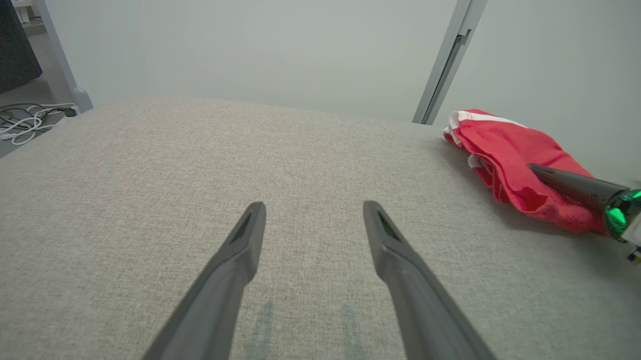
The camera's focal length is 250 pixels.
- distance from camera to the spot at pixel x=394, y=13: 568 millimeters
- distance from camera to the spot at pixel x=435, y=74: 655 millimeters
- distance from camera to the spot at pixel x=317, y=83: 674 millimeters
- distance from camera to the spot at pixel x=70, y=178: 212 millimeters
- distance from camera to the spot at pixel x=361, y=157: 287 millimeters
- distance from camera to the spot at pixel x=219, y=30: 600 millimeters
